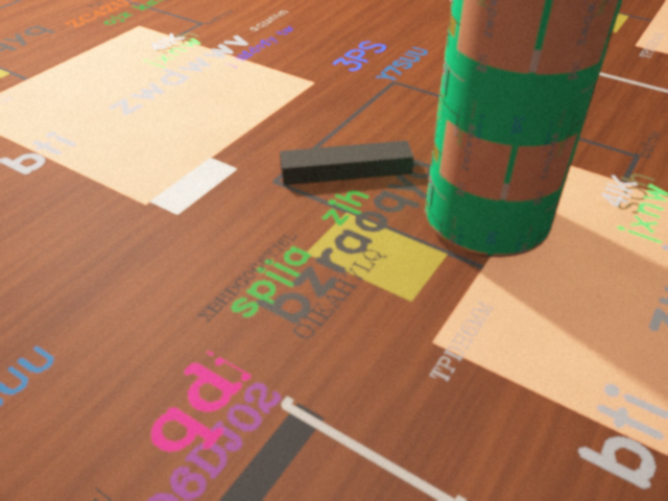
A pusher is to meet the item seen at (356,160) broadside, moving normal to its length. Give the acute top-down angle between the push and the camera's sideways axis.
around 82°
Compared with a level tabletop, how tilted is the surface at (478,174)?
around 90°
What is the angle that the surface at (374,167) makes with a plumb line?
around 0°
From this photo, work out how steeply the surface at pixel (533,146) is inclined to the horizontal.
around 90°
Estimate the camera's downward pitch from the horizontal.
around 43°
